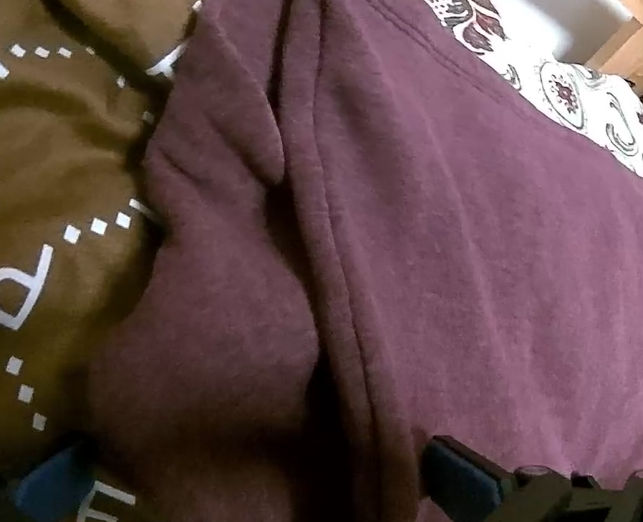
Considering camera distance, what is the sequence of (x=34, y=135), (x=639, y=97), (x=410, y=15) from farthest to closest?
1. (x=639, y=97)
2. (x=410, y=15)
3. (x=34, y=135)

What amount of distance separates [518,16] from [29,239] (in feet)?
1.620

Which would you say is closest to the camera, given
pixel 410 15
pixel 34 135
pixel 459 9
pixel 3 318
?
pixel 3 318

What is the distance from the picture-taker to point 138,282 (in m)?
0.158

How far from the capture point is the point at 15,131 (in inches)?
5.57

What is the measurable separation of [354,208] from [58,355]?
0.095 m

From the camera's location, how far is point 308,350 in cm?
14.1

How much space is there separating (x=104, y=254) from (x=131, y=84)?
0.205 ft

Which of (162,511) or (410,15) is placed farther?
(410,15)

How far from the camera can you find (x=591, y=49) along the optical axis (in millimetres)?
487

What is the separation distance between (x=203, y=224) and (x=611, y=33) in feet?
1.693

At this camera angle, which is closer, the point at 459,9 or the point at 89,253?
the point at 89,253

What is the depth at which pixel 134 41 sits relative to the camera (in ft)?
0.508

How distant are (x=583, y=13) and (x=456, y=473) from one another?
1.671 ft

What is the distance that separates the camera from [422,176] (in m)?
0.161

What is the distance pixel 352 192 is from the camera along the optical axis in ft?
0.517

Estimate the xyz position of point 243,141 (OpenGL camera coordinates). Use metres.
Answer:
(-0.022, 0.036, -0.155)

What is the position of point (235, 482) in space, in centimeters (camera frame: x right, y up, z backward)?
(-2.3, -6.0, -13.5)

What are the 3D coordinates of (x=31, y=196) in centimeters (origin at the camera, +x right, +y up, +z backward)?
(-8.5, 2.1, -14.1)

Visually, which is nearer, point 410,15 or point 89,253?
point 89,253

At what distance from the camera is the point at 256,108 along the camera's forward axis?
0.155 m

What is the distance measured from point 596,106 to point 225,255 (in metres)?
0.409

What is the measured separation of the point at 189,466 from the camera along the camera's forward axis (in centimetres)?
13.1
